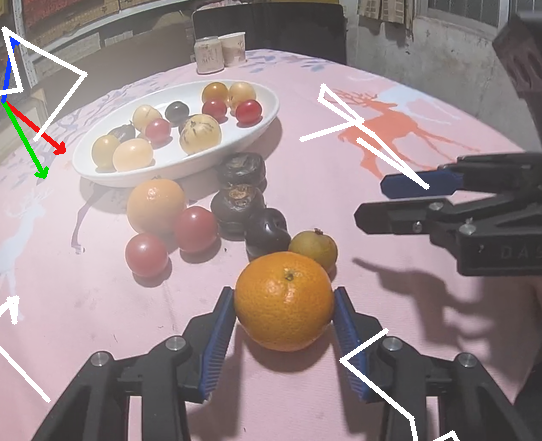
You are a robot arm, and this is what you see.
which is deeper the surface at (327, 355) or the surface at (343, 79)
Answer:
I'd go with the surface at (343, 79).
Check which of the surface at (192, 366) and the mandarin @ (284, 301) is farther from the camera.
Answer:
The mandarin @ (284, 301) lies farther out.
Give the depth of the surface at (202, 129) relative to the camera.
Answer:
Estimated at 8.6in.
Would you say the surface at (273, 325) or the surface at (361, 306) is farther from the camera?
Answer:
The surface at (361, 306) is further.
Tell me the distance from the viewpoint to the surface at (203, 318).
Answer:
Roughly 3.7in from the viewpoint.
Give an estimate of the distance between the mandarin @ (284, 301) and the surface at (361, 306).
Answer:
The distance is about 2.4in.
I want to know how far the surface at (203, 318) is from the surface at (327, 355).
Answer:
They're about 2.6in apart.
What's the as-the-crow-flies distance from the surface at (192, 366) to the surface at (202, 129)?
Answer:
It's about 7.8in.
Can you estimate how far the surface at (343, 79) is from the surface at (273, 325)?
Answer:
About 18.2in, straight-line.
